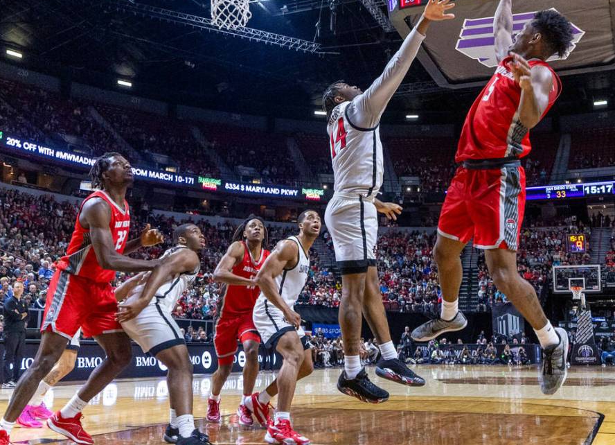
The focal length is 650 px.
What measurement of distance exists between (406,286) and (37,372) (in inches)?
1012

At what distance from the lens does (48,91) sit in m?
29.1

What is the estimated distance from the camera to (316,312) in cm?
2652

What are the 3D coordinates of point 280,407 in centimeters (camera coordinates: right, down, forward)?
(-23, 155, 553)

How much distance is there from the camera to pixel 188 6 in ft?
81.5

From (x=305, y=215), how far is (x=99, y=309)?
2066 millimetres

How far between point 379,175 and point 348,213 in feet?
1.22

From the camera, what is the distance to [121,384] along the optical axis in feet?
42.6

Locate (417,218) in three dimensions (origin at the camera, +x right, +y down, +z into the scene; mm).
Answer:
(6000, -214, 35861)

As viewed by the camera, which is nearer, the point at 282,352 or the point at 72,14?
the point at 282,352

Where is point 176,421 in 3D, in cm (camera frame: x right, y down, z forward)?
(-98, 149, 492)

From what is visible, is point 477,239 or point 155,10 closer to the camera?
point 477,239

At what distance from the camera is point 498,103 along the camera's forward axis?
4390 mm

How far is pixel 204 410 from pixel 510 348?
17.5 m

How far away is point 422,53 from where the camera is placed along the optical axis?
8.33 m

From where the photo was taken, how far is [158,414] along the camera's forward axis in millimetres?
7801

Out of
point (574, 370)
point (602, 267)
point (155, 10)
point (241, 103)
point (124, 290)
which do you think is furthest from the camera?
point (241, 103)

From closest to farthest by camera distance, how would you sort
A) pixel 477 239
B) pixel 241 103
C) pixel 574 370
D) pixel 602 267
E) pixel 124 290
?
1. pixel 477 239
2. pixel 124 290
3. pixel 574 370
4. pixel 602 267
5. pixel 241 103

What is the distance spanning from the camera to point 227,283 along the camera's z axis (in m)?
6.89

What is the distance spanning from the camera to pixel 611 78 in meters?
30.5

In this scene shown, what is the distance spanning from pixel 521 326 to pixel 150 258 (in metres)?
14.9

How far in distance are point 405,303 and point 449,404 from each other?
63.1ft

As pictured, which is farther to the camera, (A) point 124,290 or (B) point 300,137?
(B) point 300,137
